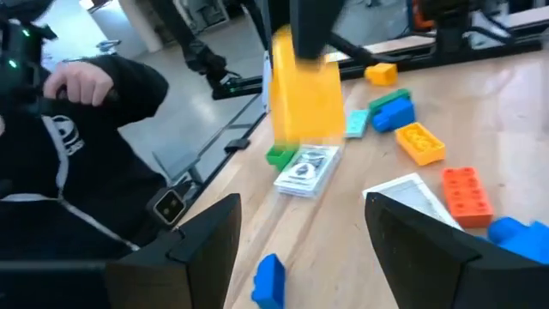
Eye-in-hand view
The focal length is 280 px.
Getting the blue brick @ (268, 294) to the orange brick @ (472, 210) means moving it which way on screen, right or left?
[a] right
[b] left
=> [a] right
If the camera-carrying gripper advances 0.04 m, do the fingertips stop short of the point even with the blue brick @ (268, 294)?
[a] No
[b] Yes
=> [b] Yes
gripper needs to back off from the orange brick @ (472, 210) — up or down in the frame?
[a] up
[b] down
=> [a] up
To place the blue brick @ (268, 294) at the orange brick @ (472, 210), would a person move it down or up in the picture?
[a] up
[b] down
=> [a] up
